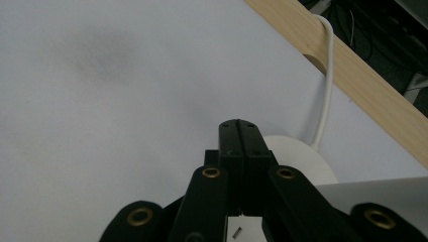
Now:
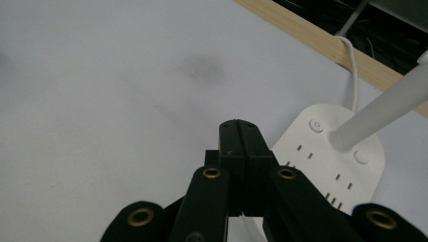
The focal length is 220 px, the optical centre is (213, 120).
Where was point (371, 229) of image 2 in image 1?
on the gripper
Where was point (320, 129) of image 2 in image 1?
hidden
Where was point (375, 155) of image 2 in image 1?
hidden
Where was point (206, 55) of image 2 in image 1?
[111, 30]
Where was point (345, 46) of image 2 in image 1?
[324, 32]
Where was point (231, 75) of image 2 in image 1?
[147, 67]
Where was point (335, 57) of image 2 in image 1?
[309, 47]
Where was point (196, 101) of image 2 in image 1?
[76, 112]
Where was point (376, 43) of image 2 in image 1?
[357, 18]
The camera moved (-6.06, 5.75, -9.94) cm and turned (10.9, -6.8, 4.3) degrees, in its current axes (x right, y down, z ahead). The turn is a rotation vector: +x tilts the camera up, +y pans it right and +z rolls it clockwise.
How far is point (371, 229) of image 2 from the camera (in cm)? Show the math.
In image 1: it moves with the camera, so can't triangulate
Depth by eye ≈ 5.3 cm
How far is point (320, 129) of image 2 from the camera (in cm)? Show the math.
In image 1: hidden, so can't triangulate
Depth by eye ≈ 23.4 cm
